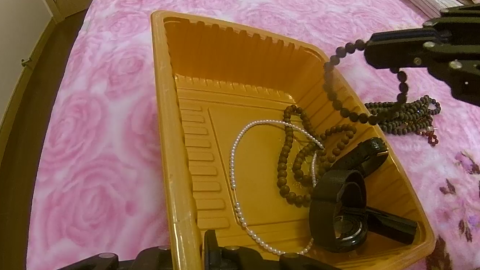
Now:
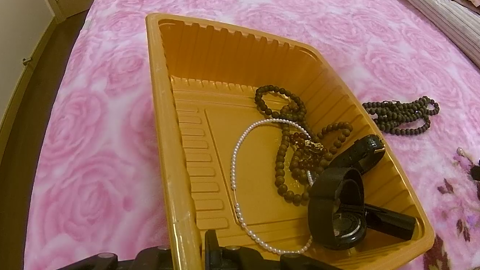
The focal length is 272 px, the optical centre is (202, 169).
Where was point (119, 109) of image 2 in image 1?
[120, 112]
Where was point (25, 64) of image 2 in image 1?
[23, 65]
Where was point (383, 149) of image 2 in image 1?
[386, 152]
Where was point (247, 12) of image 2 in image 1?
[247, 12]
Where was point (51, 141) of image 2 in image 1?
[51, 144]
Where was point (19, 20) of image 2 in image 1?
[17, 21]
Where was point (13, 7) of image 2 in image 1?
[11, 8]
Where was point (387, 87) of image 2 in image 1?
[388, 87]
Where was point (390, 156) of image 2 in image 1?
[393, 159]
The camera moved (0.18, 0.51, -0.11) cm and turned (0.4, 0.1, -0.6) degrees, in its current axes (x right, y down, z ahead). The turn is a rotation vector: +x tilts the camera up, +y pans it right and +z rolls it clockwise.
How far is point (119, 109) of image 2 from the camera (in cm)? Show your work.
Match in image 1: (120, 112)
Lens distortion: small
Without the rotation = (120, 112) rotated by (-0.4, -0.1, 0.6) degrees = (120, 113)
Parallax in y = 113 - 109 = 4 px, too small to triangulate
Depth by eye ~ 32.6 cm
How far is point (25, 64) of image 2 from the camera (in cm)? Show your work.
Match in image 1: (23, 65)
Lens distortion: too large to triangulate
Depth by eye ~ 141.1 cm
